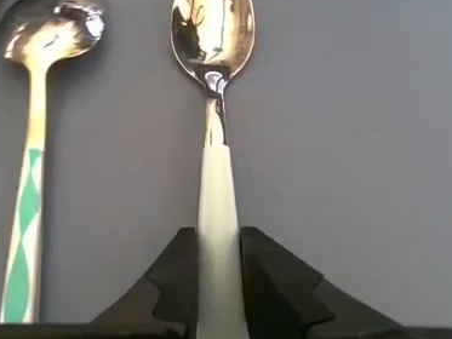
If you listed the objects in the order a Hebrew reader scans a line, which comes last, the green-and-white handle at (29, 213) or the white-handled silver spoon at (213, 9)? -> the green-and-white handle
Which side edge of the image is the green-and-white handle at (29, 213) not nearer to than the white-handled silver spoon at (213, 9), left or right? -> right
